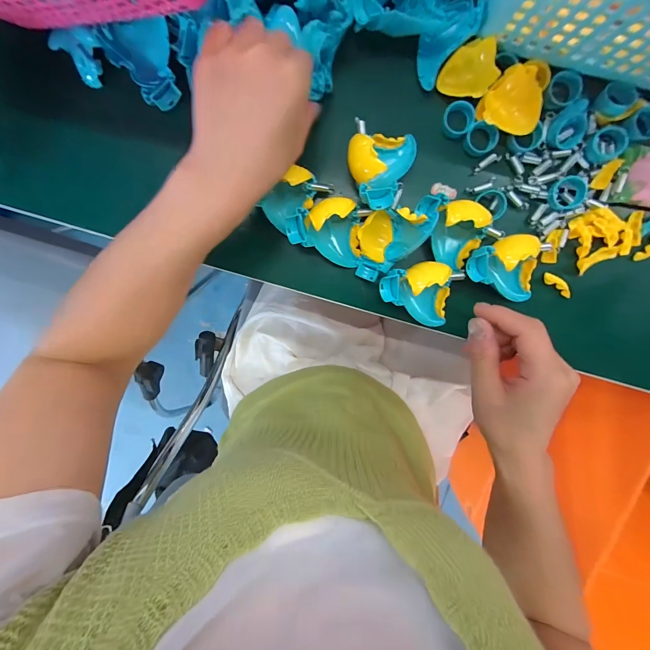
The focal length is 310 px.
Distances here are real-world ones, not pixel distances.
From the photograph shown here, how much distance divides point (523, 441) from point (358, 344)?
0.278 meters

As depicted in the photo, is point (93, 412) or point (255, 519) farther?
point (93, 412)

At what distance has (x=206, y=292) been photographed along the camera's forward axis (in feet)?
3.471

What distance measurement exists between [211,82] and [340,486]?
0.259 meters

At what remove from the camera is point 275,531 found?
15.7 centimetres

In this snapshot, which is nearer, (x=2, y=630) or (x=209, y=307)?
(x=2, y=630)

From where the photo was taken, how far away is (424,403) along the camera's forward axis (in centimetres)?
46.1

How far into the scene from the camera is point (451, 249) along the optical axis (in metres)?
0.281

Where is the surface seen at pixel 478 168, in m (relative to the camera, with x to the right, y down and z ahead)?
(0.134, -0.137, 0.268)

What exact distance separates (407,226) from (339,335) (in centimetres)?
22.2

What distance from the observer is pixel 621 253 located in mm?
271

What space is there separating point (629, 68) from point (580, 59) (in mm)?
35

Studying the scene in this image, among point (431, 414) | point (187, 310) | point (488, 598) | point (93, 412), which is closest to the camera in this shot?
point (488, 598)

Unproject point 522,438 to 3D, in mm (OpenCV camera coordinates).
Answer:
(143, 82, 222)

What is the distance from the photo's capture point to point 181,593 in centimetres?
13.3

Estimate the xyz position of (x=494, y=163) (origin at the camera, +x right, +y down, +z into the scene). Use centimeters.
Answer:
(14.9, -14.3, 27.0)

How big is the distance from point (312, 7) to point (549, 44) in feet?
0.598

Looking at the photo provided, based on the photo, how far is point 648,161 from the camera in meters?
0.252

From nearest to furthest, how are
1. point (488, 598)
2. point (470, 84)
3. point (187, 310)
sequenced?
point (488, 598), point (470, 84), point (187, 310)

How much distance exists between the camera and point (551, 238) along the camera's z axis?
273 mm

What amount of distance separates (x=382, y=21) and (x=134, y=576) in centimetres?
38.1

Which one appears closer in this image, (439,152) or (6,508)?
(6,508)

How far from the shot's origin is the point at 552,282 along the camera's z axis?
0.919 ft
